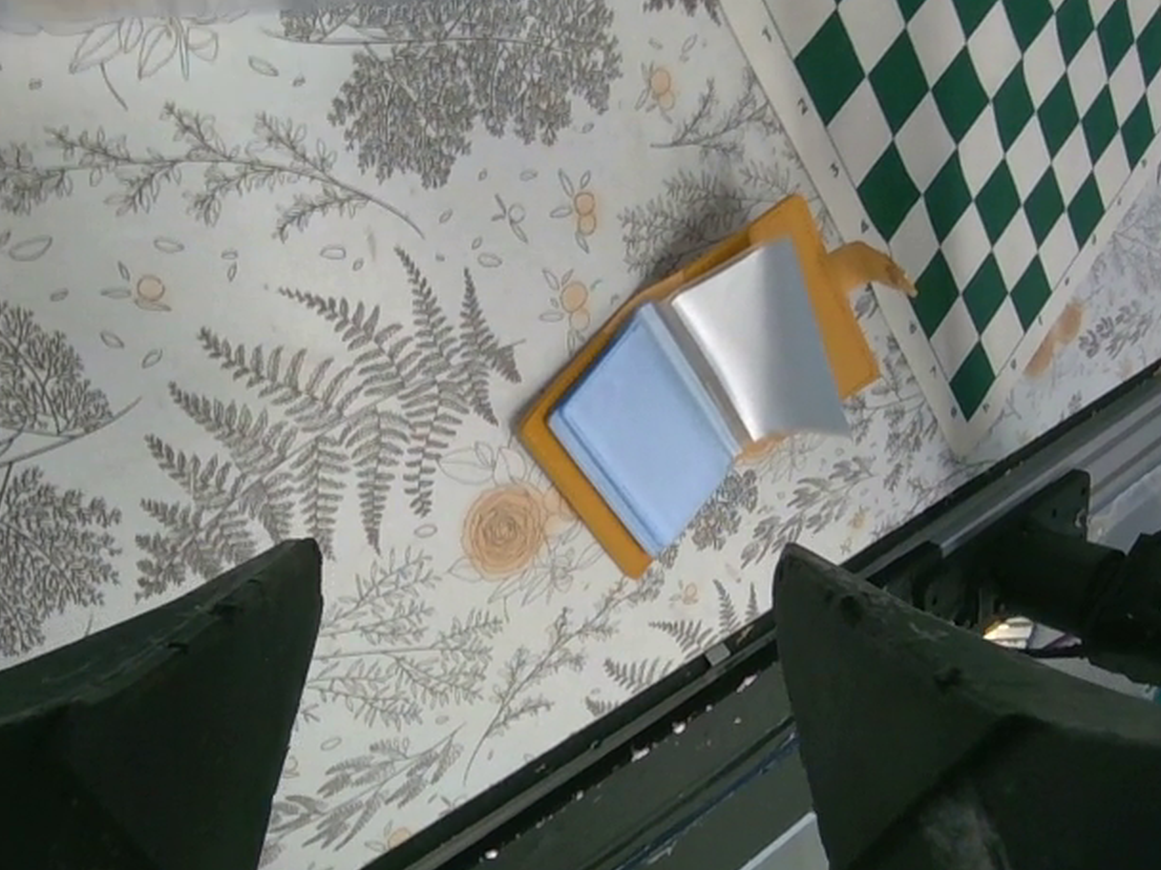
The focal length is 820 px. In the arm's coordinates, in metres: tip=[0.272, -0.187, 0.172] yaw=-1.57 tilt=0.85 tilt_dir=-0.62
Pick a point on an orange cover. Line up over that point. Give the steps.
Orange cover: at (787, 220)
Where the gripper would land: (286, 424)
Error right in the picture ~ 0.199 m
Error up in the picture ~ 0.073 m
Picture right, in the arm's axes = (cos(yaw), sin(yaw)) = (cos(-1.57), sin(-1.57)) = (0.001, -1.000)
Picture up, in the arm's axes = (-sin(yaw), cos(yaw)) = (1.000, 0.001)
Move = error right * picture right + error up * picture up = 0.199 * (0.001, -1.000) + 0.073 * (1.000, 0.001) = (0.073, -0.199) m
Target = tip + move = (0.272, -0.187) + (0.073, -0.199) = (0.345, -0.386) m
Distance to move = sqrt(0.073**2 + (-0.199)**2) = 0.212 m
Already lined up (within 0.02 m)? 0.212 >= 0.02, so no
